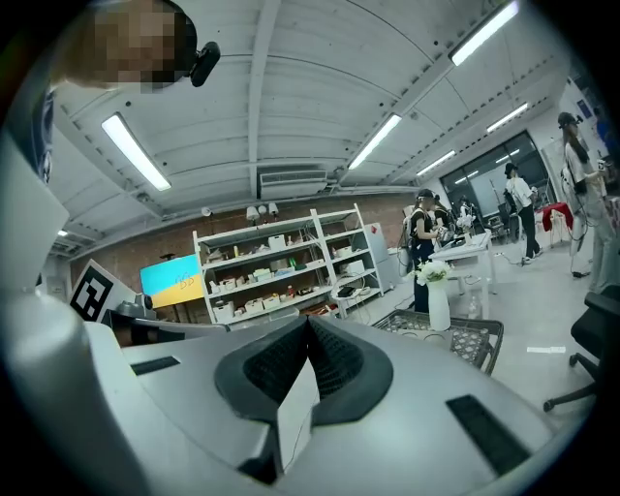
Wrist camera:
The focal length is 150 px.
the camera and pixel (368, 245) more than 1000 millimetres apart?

Yes

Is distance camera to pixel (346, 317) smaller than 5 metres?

Yes

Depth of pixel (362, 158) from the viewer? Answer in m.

2.178 metres

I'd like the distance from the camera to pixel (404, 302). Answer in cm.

211.0 centimetres

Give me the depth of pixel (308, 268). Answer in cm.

234.9 centimetres

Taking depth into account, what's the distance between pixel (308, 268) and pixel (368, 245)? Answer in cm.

132.8 centimetres

